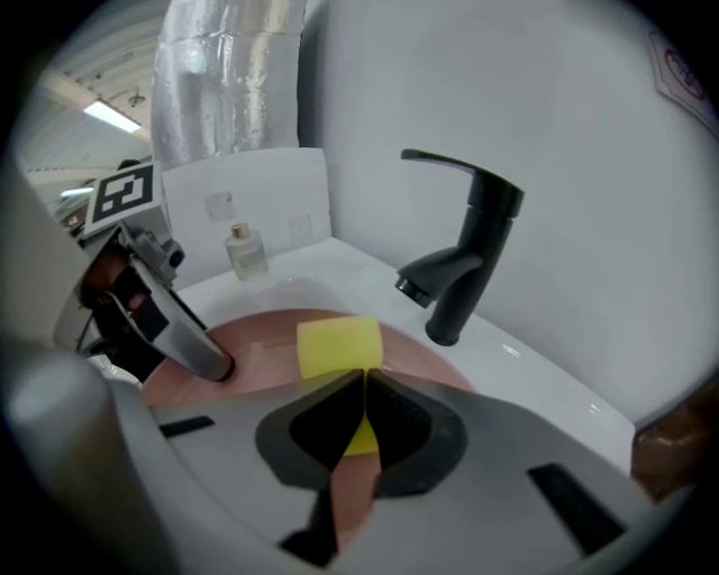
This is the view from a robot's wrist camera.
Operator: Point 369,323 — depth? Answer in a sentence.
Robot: I'd estimate 124 millimeters.
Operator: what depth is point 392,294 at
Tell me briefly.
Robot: Approximately 261 millimeters.
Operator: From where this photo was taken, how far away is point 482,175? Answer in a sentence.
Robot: The camera is 92 millimeters from point 482,175.
